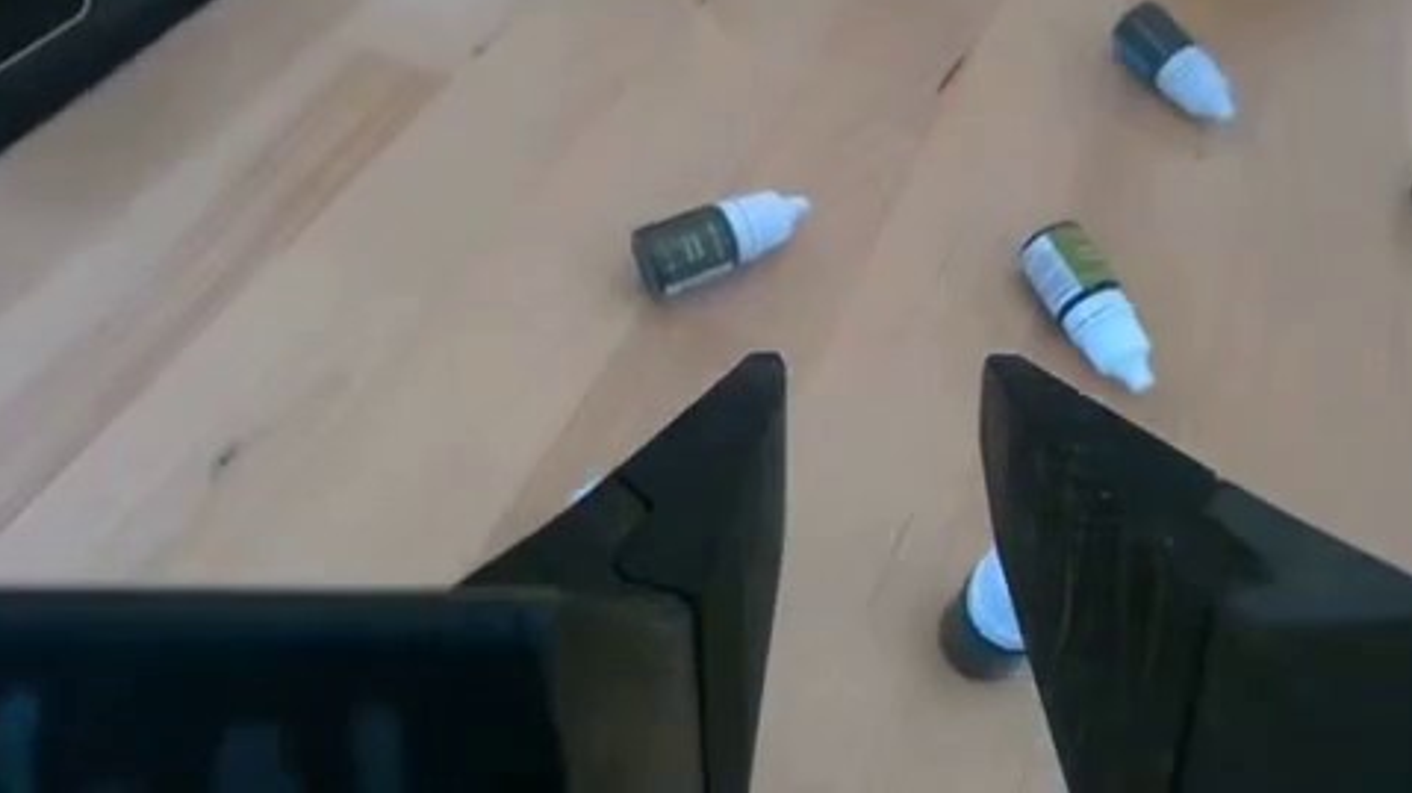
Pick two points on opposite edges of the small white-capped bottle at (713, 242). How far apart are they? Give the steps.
True size ≈ 4.9 cm
Endpoints: (637, 268), (808, 211)
Size in the image = √((808 − 637)² + (268 − 211)²) = 180 px
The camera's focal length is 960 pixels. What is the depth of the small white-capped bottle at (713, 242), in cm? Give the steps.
Depth = focal length × true size ÷ size in the image = 960 × 4.9 ÷ 180 = 26.1 cm
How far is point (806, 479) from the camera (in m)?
0.22
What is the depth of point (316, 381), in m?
0.23
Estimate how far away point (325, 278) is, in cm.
24.7
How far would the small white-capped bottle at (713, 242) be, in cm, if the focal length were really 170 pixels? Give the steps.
Depth = focal length × true size ÷ size in the image = 170 × 4.9 ÷ 180 = 4.6 cm
